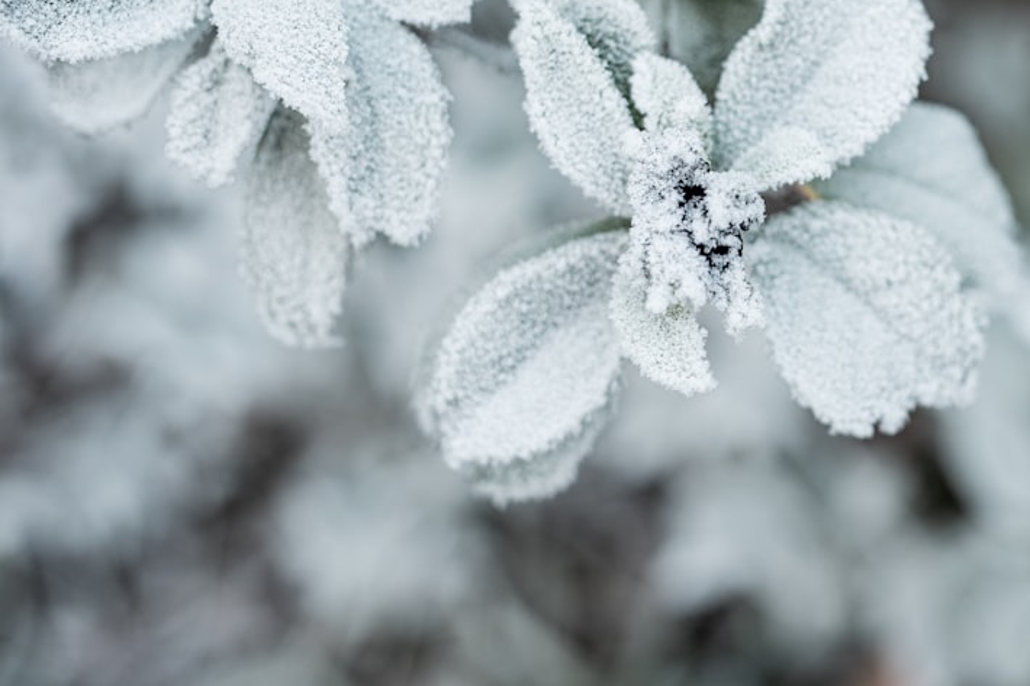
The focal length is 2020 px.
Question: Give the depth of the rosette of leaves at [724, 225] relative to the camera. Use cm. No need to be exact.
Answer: 24 centimeters

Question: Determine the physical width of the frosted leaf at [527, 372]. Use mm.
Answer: 23 millimeters

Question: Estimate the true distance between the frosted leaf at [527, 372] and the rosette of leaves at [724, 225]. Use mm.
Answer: 35 millimeters

